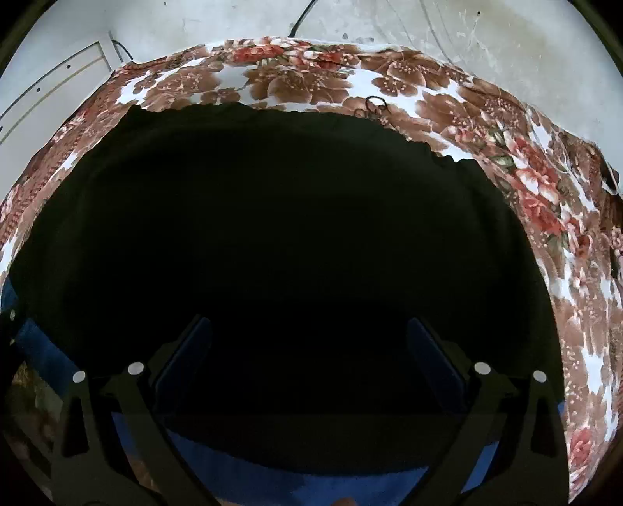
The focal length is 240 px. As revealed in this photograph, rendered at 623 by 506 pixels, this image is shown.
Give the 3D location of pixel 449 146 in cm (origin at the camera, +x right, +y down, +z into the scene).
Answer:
(21.1, -16.2, 29.7)

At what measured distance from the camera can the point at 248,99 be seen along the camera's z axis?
13.08 inches

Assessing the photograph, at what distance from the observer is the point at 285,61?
1.274ft

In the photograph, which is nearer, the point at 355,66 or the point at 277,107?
the point at 277,107

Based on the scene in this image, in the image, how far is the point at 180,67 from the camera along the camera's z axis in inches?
15.99

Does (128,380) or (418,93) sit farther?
(418,93)

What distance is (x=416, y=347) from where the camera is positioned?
10.2cm

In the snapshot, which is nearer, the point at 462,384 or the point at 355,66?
the point at 462,384

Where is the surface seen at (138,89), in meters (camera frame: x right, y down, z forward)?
(-0.446, -0.422, 0.385)

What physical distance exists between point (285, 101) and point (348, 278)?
32.8 centimetres

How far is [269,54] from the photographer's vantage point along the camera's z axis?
15.62 inches

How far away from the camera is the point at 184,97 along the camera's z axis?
34.1 cm

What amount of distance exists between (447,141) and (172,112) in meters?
0.388

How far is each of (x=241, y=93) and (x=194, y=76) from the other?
0.183 metres

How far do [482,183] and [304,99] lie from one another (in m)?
0.301

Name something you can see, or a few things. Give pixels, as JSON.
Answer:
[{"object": "blue band", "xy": [295, 483]}, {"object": "floral blanket", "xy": [537, 186]}, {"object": "small black ring", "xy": [376, 102]}, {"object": "black garment", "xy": [279, 241]}]

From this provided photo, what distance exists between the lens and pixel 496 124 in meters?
0.329

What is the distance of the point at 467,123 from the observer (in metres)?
0.322
